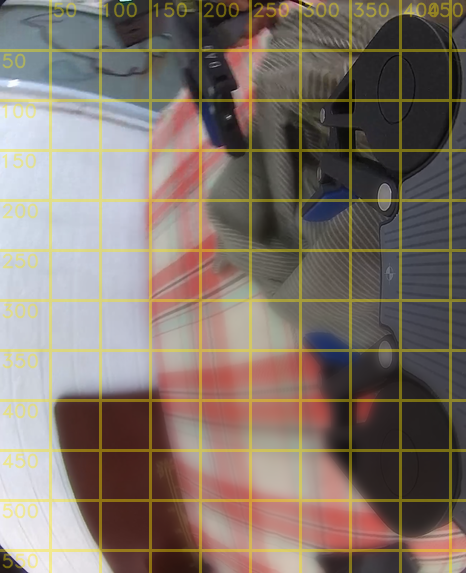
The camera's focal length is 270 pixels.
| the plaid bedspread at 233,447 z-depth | 13.5 inches |
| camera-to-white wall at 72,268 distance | 20.3 inches |
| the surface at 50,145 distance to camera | 20.9 inches |
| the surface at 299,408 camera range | 10.6 inches |
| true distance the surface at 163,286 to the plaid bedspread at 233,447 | 12.9 inches |
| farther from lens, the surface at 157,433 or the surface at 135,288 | the surface at 135,288 |
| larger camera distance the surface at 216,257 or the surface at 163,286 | the surface at 163,286 |
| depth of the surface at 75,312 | 19.5 inches |
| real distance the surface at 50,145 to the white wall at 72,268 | 14.7 inches |
